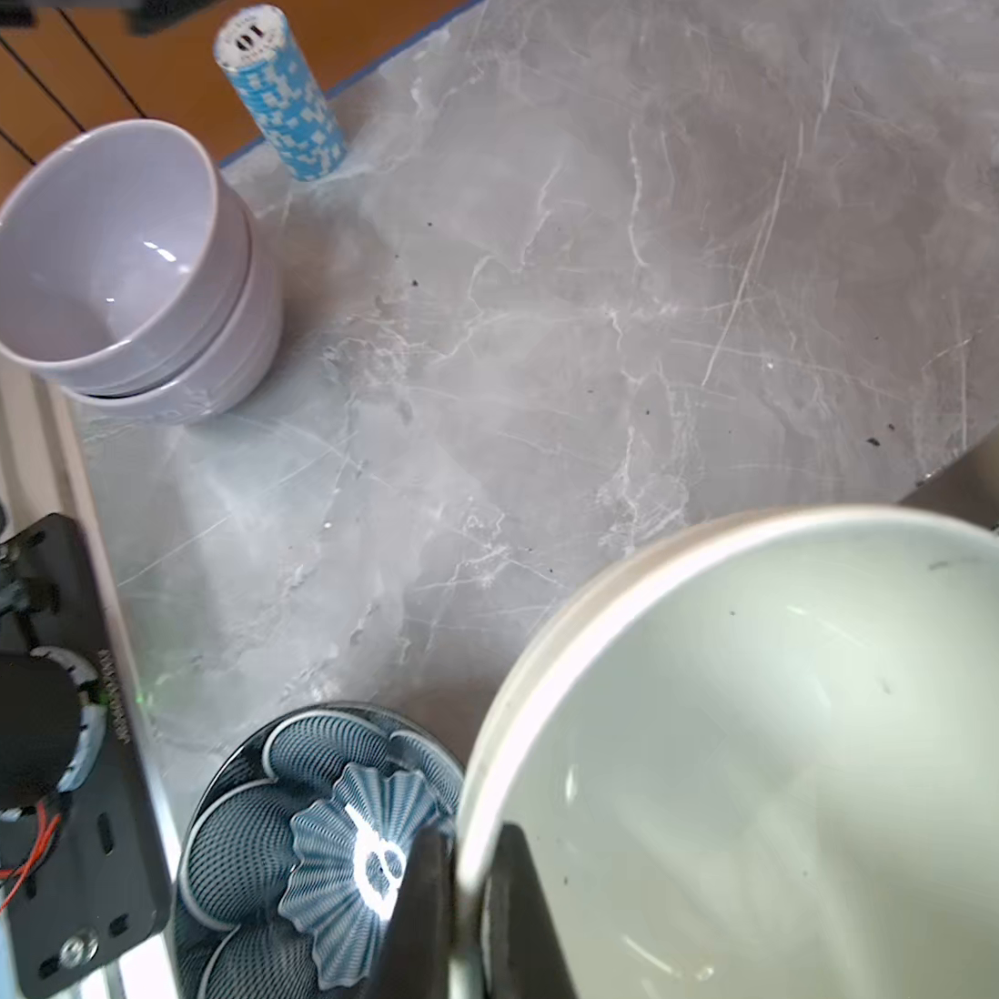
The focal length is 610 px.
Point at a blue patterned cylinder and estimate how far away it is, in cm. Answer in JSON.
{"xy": [262, 63], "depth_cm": 29.9}
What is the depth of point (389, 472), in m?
0.296
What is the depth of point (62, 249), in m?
0.281
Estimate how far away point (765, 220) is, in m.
0.291
